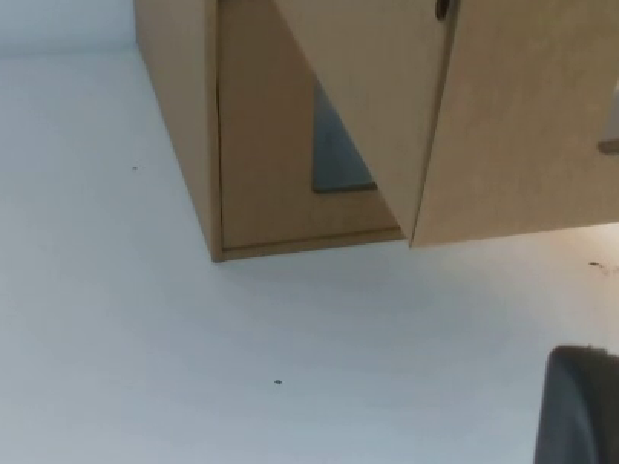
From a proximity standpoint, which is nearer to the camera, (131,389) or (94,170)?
(131,389)

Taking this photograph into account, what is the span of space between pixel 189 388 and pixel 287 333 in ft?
0.179

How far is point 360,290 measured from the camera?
1.429 feet

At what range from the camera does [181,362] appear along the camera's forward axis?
383mm

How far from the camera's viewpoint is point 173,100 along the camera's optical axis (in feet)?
1.669

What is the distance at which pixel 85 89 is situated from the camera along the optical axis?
62.6 cm

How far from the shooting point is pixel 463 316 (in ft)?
1.384

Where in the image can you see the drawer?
(546,25)

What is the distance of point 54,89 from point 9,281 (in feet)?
0.768

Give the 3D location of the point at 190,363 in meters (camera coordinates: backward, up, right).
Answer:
(-0.382, -0.055, -0.049)

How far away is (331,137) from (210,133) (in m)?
0.059

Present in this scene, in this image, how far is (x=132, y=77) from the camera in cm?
64.9

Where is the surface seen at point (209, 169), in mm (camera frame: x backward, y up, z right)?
(-426, 29, -46)

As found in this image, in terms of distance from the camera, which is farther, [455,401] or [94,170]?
[94,170]

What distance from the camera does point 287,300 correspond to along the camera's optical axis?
0.425m

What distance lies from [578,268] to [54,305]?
0.250 metres

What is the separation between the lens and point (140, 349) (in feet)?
1.275
